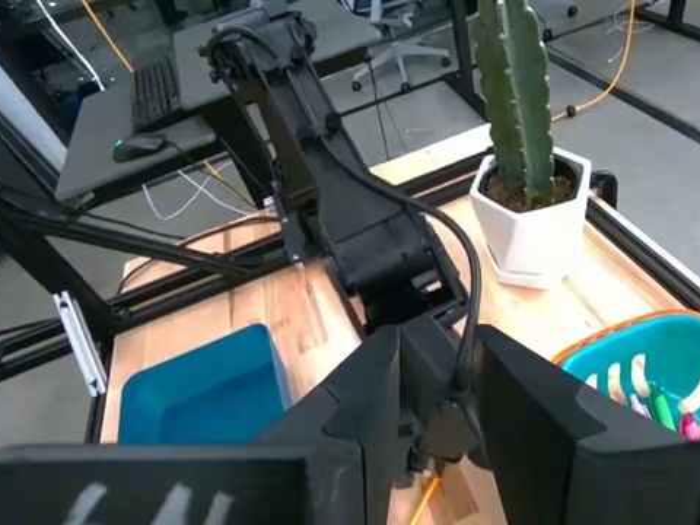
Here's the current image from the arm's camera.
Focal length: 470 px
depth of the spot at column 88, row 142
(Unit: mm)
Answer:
Depth: 1224 millimeters.
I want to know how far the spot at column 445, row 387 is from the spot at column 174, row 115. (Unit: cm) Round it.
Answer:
I get 105 centimeters.
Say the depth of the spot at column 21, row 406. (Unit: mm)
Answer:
About 1973 millimeters from the camera.
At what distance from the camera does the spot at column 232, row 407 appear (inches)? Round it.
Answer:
Roughly 24 inches.
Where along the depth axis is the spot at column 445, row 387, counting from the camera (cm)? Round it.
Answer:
Around 31 centimeters.
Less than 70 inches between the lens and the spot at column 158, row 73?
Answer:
yep
